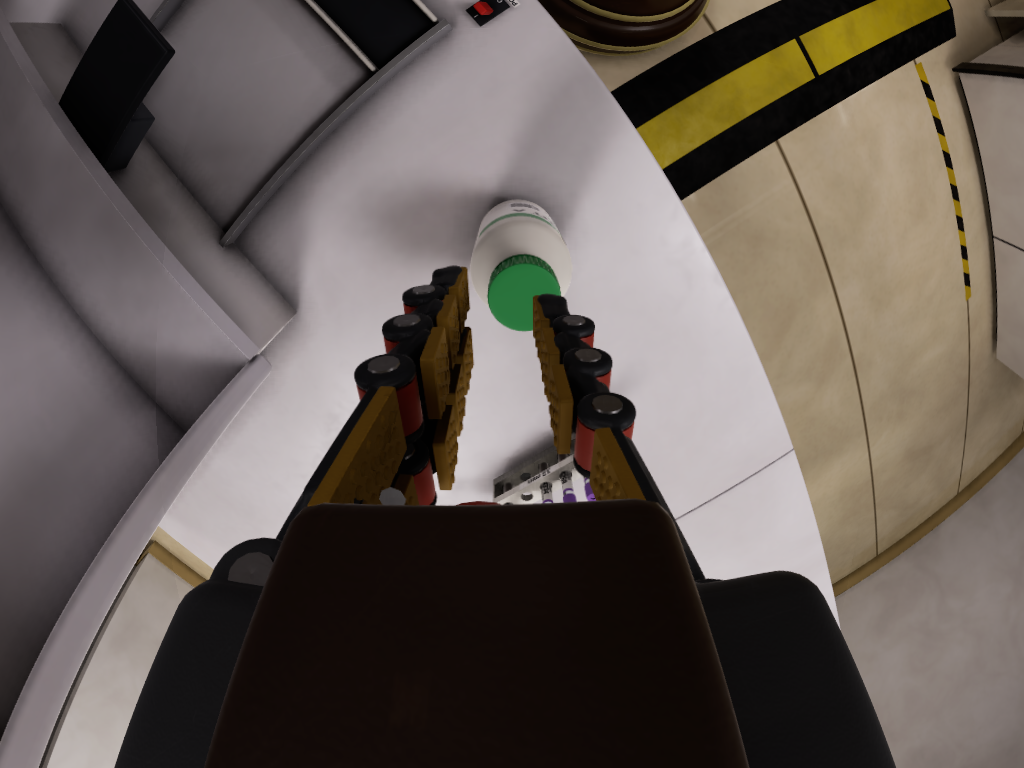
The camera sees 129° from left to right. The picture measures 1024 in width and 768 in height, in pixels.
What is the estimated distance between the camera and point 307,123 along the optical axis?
0.382 metres

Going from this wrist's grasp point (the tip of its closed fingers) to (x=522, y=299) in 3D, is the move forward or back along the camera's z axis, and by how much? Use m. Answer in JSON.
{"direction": "forward", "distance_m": 0.122}

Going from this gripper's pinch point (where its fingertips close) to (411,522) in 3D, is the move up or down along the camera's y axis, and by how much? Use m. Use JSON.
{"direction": "down", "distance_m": 0.028}

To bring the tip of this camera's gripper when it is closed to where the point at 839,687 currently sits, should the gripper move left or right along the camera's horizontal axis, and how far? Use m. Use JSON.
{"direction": "right", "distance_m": 0.040}

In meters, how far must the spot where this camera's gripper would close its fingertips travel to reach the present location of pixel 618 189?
0.338

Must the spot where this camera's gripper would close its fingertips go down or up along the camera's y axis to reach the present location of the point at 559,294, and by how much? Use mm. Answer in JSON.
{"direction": "up", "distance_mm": 41}

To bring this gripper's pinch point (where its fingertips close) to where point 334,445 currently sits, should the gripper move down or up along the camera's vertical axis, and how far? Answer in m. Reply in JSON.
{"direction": "down", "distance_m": 0.029}

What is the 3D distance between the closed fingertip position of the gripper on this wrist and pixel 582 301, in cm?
34.3

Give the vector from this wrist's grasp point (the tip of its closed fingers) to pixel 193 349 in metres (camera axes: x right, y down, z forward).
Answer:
(-0.263, -0.011, 0.147)

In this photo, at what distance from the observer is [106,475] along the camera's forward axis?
262mm

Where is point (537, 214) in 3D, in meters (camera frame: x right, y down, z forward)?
(0.021, -0.142, 0.363)

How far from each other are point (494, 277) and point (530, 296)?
1.04 inches

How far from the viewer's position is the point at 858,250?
127.7 cm

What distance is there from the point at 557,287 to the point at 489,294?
0.144ft

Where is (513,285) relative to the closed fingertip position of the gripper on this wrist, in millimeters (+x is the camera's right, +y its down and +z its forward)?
(5, -46, 117)

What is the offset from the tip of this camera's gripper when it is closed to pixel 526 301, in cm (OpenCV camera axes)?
(1.3, -3.6, 12.3)

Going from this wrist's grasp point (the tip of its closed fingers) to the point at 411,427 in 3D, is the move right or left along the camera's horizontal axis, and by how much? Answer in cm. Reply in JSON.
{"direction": "left", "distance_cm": 2.0}

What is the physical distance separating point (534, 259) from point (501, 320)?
0.151 ft

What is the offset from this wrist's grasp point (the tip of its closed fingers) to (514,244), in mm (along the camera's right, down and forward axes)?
(6, -82, 145)

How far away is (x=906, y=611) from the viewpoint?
6.215 feet
